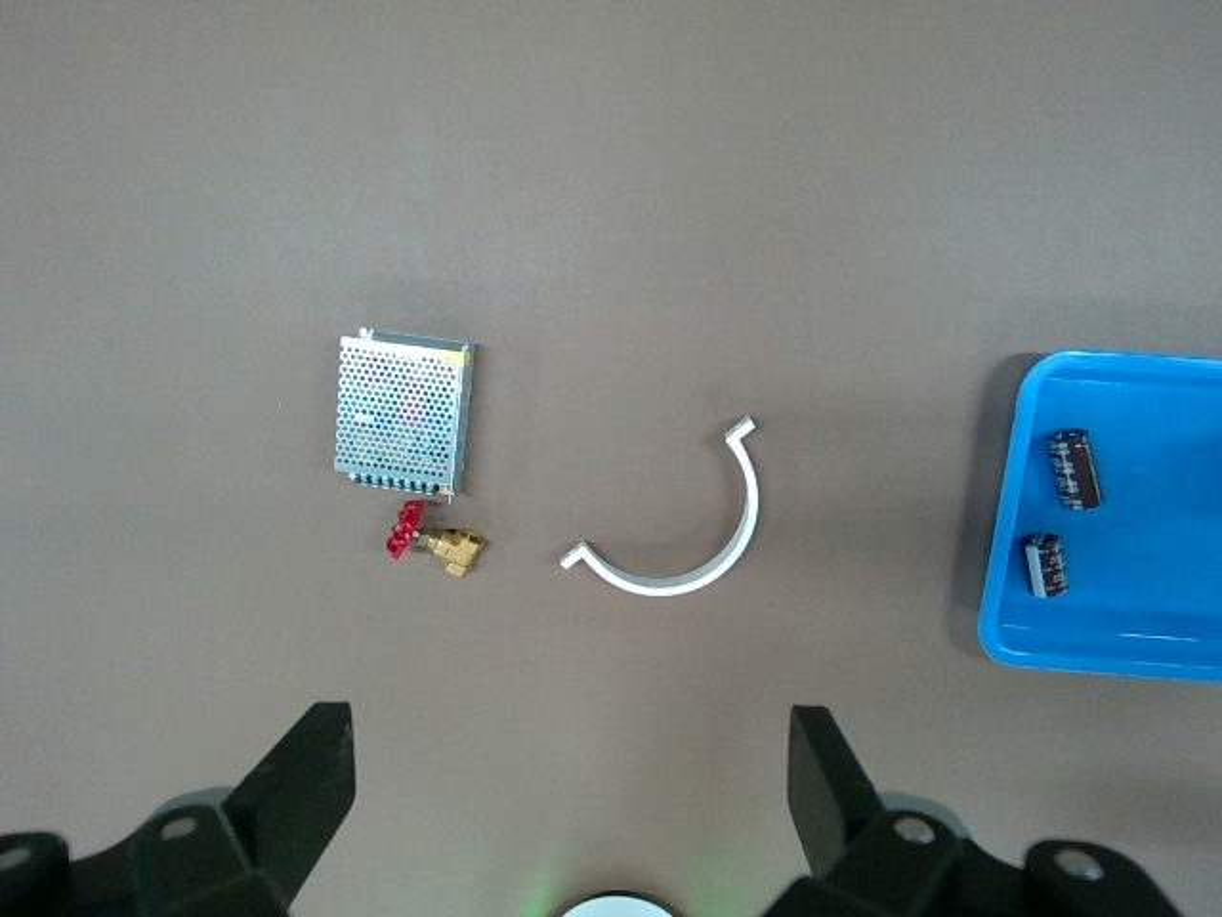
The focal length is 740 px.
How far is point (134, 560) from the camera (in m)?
0.667
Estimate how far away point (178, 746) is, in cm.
70.4
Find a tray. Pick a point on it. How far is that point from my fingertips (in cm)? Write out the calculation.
Where the fingertips would meet: at (570, 746), depth ≈ 16.4 cm
Tray: at (1148, 574), depth ≈ 62.6 cm
Forward = object depth - fingertip depth = 62.6 - 16.4 = 46.2 cm
Right of the fingertips ≈ 46.4 cm
Down from the fingertips ≈ 2.9 cm
Distance = sqrt(forward^2 + right^2 + down^2) = sqrt(46.2^2 + 46.4^2 + 2.9^2) = 65.5 cm
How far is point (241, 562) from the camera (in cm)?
66.3
